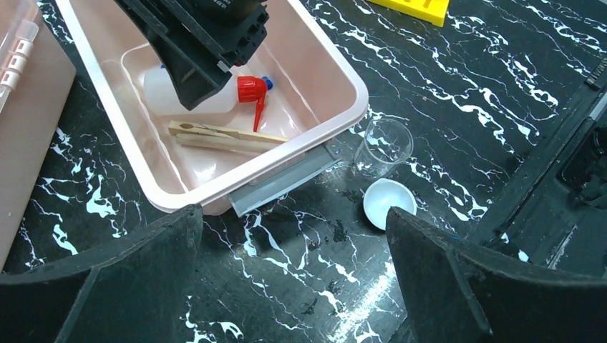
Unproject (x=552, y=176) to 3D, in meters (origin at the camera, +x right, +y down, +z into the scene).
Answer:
(0.361, 0.003, 0.432)

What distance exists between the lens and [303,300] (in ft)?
1.161

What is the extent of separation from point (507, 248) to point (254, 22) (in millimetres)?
400

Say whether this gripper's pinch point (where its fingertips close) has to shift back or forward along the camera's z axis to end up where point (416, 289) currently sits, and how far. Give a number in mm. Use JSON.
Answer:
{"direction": "back", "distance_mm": 37}

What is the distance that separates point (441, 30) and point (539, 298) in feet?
1.841

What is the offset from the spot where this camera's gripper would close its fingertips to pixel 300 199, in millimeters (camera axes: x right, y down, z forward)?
(6, 14, 246)

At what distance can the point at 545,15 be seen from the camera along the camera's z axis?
538mm

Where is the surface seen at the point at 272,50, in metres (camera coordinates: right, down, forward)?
(-0.033, -0.162, 0.401)

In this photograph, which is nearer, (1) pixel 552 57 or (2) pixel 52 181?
(2) pixel 52 181

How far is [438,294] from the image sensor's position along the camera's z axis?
9.5 cm

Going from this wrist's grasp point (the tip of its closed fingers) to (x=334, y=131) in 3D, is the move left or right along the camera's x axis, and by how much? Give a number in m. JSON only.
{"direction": "right", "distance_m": 0.034}

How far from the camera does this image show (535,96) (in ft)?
1.559

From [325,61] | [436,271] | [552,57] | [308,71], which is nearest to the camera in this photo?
[436,271]

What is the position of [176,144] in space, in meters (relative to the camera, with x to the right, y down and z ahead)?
(-0.159, -0.039, 0.404)

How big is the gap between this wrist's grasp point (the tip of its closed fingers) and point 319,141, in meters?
0.129

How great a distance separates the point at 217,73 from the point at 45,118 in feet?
0.931

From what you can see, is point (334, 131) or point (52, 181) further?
point (52, 181)

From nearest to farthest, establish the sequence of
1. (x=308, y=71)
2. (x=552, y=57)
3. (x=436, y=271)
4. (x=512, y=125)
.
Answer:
(x=436, y=271), (x=308, y=71), (x=512, y=125), (x=552, y=57)

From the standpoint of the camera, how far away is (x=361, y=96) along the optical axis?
0.282 metres

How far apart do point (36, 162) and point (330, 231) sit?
0.366m

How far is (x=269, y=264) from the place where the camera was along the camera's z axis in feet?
1.199

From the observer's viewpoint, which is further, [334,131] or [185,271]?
[334,131]

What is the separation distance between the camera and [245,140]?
0.407 meters

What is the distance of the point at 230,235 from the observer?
14.74 inches

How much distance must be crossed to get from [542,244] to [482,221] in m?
0.080

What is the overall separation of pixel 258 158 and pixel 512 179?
372mm

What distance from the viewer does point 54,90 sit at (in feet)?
1.263
